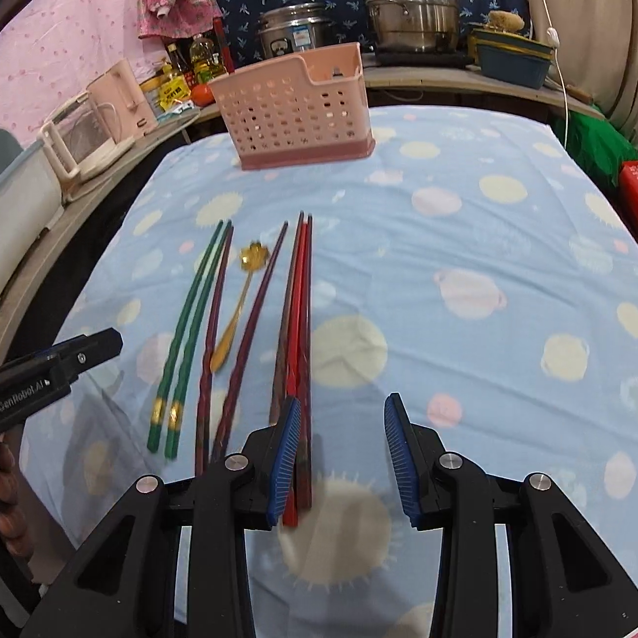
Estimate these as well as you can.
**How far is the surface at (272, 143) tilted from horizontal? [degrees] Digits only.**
90

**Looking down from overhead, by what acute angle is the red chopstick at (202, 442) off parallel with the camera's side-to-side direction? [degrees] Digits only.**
81

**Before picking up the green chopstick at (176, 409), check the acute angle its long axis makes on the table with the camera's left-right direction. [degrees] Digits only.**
73

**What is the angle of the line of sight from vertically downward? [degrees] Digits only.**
37

